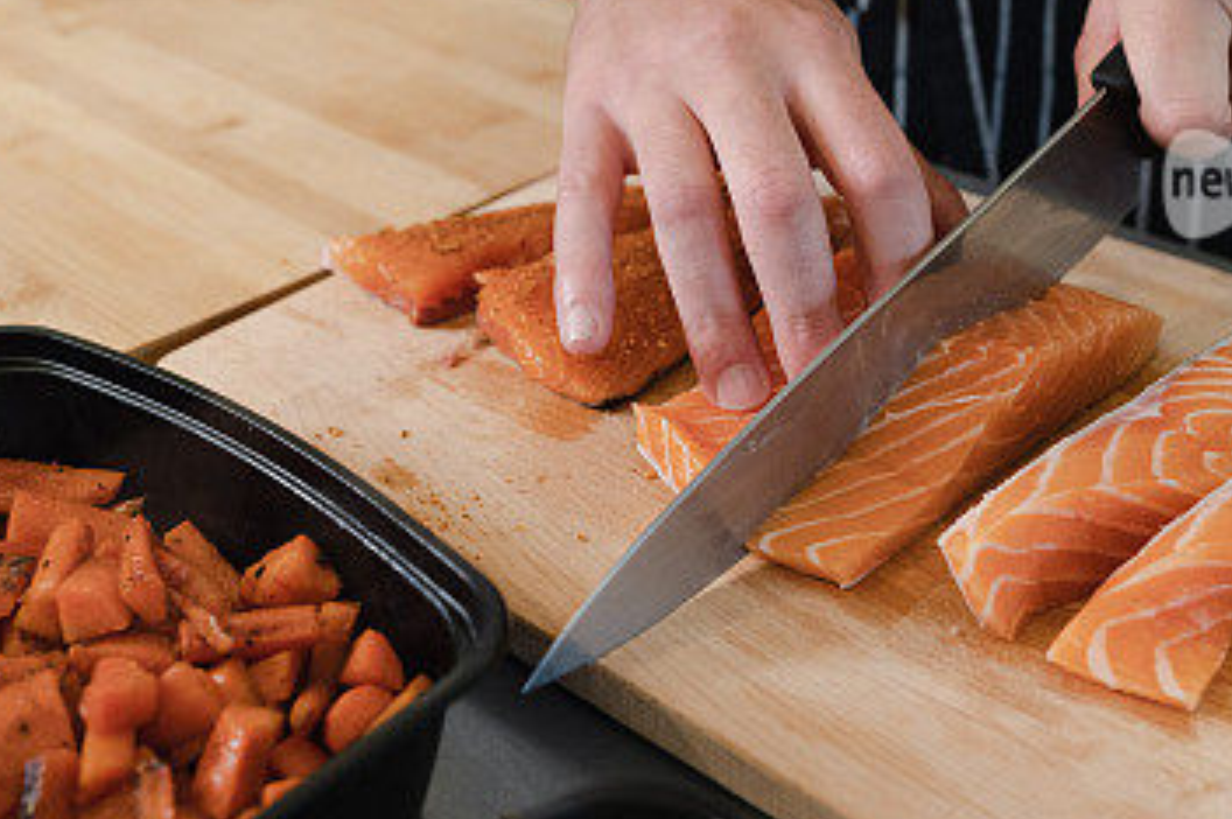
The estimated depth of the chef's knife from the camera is 42.5 cm.
